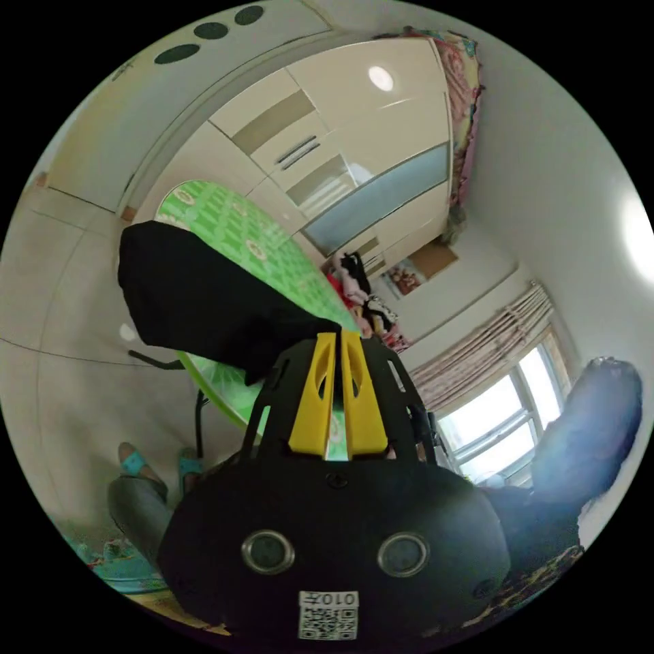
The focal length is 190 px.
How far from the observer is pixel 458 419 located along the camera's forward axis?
251.9 centimetres

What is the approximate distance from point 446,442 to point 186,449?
3252 millimetres

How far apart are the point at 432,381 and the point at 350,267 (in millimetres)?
1733

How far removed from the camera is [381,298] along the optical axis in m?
3.027

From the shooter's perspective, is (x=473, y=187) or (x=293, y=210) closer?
(x=293, y=210)

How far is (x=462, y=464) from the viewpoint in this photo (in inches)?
87.63

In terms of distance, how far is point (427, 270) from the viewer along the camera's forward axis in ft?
8.998

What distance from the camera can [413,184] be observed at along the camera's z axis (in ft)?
4.738

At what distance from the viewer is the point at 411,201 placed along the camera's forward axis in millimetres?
1644

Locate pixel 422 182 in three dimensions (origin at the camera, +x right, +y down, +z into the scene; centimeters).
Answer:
(94.5, -153.5, 143.6)

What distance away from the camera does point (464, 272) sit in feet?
8.177

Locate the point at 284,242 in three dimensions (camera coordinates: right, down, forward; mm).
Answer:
(-241, -495, 951)

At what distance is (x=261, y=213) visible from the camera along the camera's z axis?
87.7 cm

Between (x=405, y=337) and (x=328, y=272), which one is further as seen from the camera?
(x=405, y=337)

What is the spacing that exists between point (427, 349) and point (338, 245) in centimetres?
186.8

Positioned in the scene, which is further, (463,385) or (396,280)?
(396,280)

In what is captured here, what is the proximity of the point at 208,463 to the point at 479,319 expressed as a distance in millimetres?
3379

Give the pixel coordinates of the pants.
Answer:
(197, 293)
